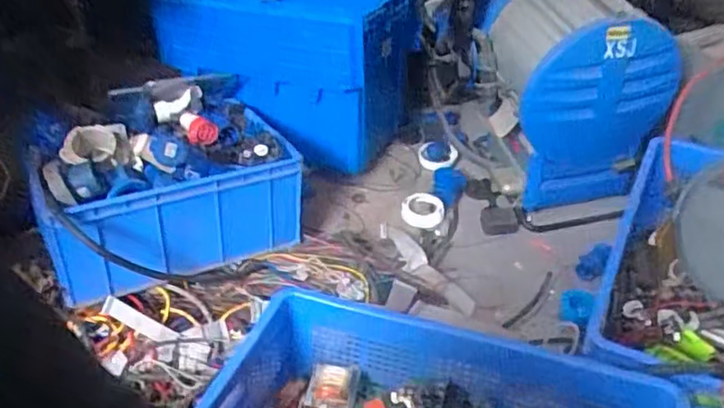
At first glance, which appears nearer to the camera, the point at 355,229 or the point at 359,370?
the point at 359,370

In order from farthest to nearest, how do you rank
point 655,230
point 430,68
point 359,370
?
point 430,68 > point 655,230 > point 359,370

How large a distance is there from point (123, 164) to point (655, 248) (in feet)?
3.624

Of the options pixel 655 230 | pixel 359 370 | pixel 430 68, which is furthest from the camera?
pixel 430 68

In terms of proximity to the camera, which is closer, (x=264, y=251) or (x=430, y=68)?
(x=264, y=251)

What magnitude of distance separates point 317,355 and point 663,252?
76.4 cm

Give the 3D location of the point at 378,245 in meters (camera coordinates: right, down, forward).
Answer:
(0.038, 0.098, 1.536)

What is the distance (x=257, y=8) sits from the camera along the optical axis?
1415 mm

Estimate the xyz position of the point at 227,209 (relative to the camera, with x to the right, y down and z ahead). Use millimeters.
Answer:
(-275, 11, 1333)

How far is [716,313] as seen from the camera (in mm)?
1149

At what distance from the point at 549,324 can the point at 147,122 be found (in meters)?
1.003

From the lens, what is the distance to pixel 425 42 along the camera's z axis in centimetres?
147.8

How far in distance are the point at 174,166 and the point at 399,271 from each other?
0.558 metres

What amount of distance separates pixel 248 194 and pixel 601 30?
783 mm

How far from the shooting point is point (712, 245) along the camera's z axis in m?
1.343

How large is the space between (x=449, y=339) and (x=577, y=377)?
0.627 ft

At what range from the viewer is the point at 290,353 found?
43.00 inches

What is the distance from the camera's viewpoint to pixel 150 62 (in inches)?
66.11

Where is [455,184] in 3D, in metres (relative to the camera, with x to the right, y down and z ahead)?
(0.247, -0.051, 1.719)

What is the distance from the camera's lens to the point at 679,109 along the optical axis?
1499 millimetres

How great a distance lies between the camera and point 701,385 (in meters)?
0.921

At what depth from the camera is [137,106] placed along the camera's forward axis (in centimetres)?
147.6

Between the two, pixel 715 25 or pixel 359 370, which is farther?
pixel 715 25
